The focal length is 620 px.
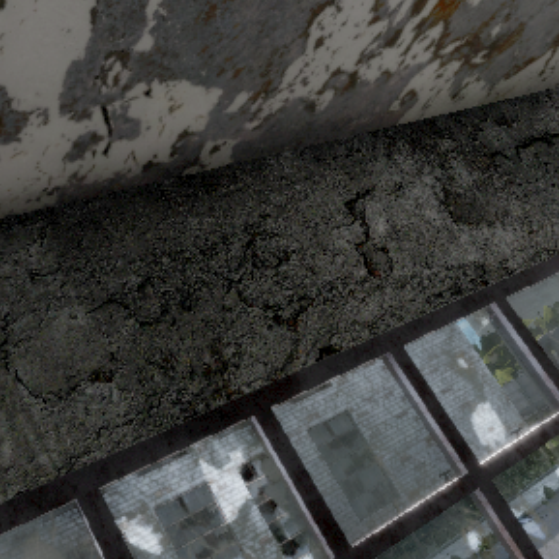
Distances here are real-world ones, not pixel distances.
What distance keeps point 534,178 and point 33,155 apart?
5064 mm

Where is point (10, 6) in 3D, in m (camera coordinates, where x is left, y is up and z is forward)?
(1.27, 1.25, 2.92)

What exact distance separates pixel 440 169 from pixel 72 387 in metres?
4.17

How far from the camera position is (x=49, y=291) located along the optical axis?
13.0ft

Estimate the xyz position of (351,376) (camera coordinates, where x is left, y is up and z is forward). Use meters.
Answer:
(-3.74, -5.49, 34.25)

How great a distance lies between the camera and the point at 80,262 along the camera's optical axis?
418 cm

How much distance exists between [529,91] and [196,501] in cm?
4205

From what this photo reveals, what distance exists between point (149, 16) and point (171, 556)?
85.0 ft

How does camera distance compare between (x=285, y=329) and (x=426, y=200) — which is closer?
(x=285, y=329)

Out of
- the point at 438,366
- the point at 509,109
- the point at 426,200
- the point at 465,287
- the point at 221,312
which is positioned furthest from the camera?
the point at 438,366

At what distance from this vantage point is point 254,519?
27.7 metres

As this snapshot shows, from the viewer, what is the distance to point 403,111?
6216mm

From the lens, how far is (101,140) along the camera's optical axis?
406 cm

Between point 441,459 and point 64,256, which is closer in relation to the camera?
point 64,256

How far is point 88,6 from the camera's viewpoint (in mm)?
3182

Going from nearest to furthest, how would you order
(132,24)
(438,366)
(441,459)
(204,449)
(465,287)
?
(132,24) → (465,287) → (204,449) → (441,459) → (438,366)

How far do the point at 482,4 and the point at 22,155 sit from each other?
3785 mm

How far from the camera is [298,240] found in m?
5.09

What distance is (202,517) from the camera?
43.7 m

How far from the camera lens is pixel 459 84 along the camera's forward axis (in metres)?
6.40

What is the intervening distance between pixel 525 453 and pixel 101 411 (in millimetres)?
3260

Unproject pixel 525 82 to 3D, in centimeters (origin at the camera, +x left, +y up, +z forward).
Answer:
(-254, 203, 728)

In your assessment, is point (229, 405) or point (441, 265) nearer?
point (229, 405)
